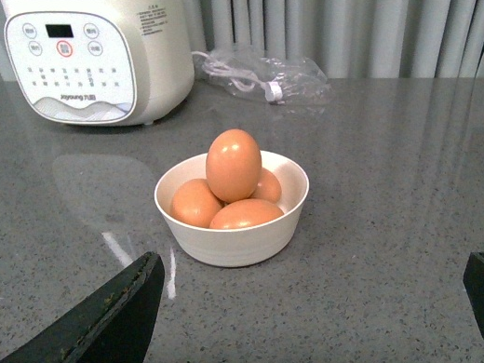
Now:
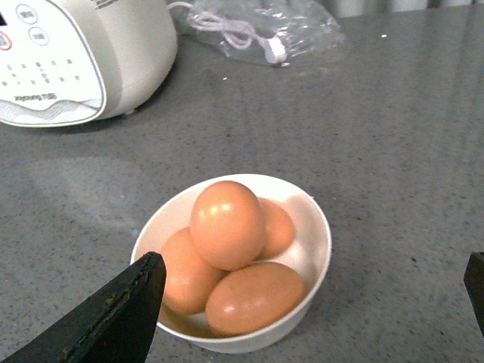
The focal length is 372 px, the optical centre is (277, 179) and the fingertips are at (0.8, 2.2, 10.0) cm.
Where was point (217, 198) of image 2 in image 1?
[228, 141]
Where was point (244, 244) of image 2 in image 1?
[244, 176]
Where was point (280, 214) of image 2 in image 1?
[271, 177]
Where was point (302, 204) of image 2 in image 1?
[289, 170]
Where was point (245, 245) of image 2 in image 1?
[244, 177]
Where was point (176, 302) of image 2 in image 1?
[185, 221]
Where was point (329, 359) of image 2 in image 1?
[302, 276]
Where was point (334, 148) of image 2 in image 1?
[316, 155]
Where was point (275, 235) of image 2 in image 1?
[266, 191]
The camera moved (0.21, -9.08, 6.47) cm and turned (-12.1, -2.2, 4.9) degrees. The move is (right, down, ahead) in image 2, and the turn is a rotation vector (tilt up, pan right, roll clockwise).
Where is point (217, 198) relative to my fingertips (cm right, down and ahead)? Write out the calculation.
In image 1: (228, 141)
Lens distortion: small
Corrected for the turn = (228, 141) rotated by (12.1, 2.2, -4.9) degrees = (234, 63)
Disparity in y = 63 - 198 = -135 px
Pixels from centre = 63 - 179 = -116 px
Depth = (focal length * move down - pixels from centre * move ahead) / disparity = (372 * (-9.08) - (-116) * 6.47) / (-135) = (-3377.76 - (-750.52)) / (-135) = -2627.24 / (-135) = 19.5 cm
Right of the camera = (x - centre x) * depth / focal length = (217 - 277) * 19.5 / 372 = -3.1 cm
Down from the camera = (y - centre y) * depth / focal length = (198 - 179) * 19.5 / 372 = 1.0 cm
Offset = (right, down, depth) - fingertips = (-3.1, 1.0, 19.5) - (0.8, 2.2, 10.0) = (-3.9, -1.2, 9.5) cm
If I closed now, would that point be between the fingertips? no
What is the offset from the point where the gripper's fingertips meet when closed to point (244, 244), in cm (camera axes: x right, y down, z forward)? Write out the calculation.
In image 1: (244, 176)
Lens distortion: small
Corrected for the turn = (244, 176) rotated by (12.1, 2.2, -4.9) degrees = (254, 99)
Disparity in y = 99 - 244 = -145 px
Pixels from centre = 99 - 179 = -80 px
Depth = (focal length * move down - pixels from centre * move ahead) / disparity = (372 * (-9.08) - (-80) * 6.47) / (-145) = (-3377.76 - (-517.6)) / (-145) = -2860.16 / (-145) = 19.7 cm
Right of the camera = (x - centre x) * depth / focal length = (244 - 277) * 19.7 / 372 = -1.7 cm
Down from the camera = (y - centre y) * depth / focal length = (244 - 179) * 19.7 / 372 = 3.4 cm
Offset = (right, down, depth) - fingertips = (-1.7, 3.4, 19.7) - (0.8, 2.2, 10.0) = (-2.5, 1.2, 9.7) cm
If I closed now, would that point be between the fingertips? no
